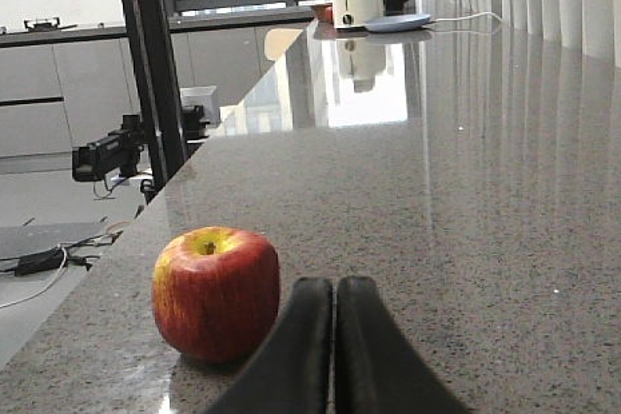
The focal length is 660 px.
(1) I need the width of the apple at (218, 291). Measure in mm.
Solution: 69
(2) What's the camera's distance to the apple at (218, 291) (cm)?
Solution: 34.1
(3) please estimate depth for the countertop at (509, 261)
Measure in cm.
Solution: 45.9
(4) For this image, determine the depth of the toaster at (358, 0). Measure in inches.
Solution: 89.1
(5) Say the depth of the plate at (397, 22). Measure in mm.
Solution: 2147
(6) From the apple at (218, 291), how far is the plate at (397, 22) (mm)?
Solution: 1898
